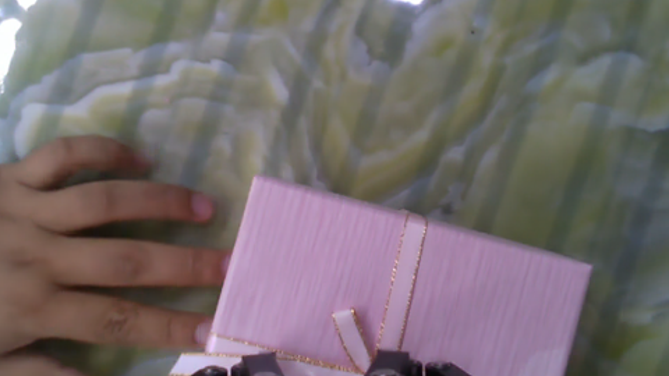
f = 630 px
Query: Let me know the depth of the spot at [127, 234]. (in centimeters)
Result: About 34.1 cm
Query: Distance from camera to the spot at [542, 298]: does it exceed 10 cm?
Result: Yes
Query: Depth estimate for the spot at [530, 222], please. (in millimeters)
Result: About 344 mm
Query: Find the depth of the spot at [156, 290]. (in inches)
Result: About 13.3 in
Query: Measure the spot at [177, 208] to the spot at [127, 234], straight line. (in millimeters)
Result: About 46 mm
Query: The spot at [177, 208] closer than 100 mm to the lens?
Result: No
